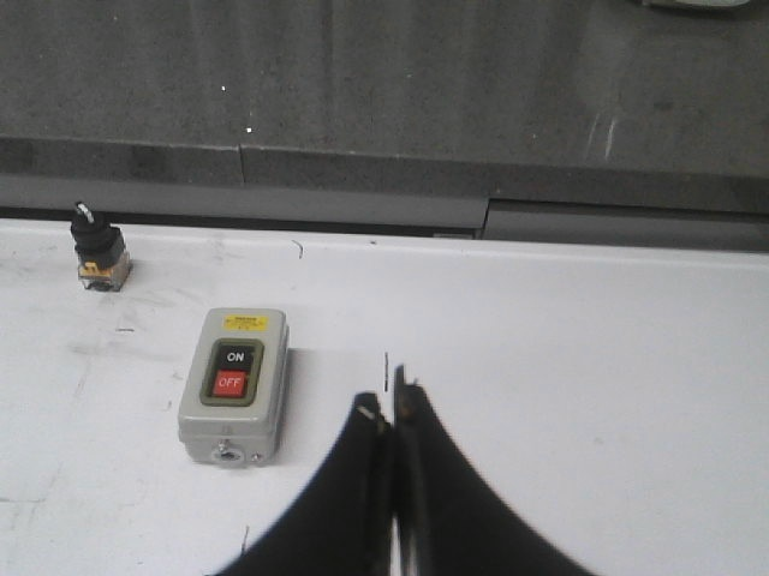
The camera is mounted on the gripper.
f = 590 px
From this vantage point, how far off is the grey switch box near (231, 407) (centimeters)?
36.0
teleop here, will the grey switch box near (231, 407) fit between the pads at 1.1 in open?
No
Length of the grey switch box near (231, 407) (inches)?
4.1
